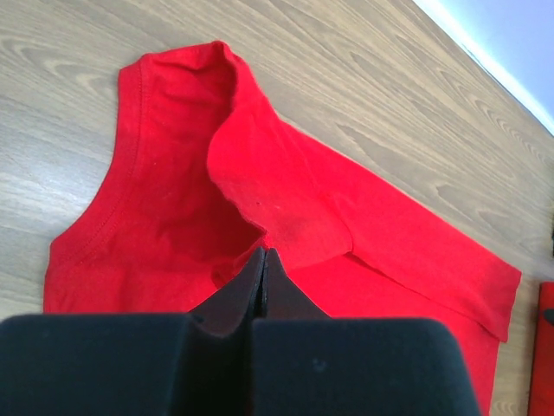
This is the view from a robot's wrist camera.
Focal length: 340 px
How far does point column 269, row 308 lie from the point of view of this shot, in centimetres? Digits only.
8.1
Quick one: depth of point column 99, row 48, in centimetres? Digits only.
27.0
How far is point column 515, row 30 from me, looking through this camera, in centimetres? Digits only.
51.0
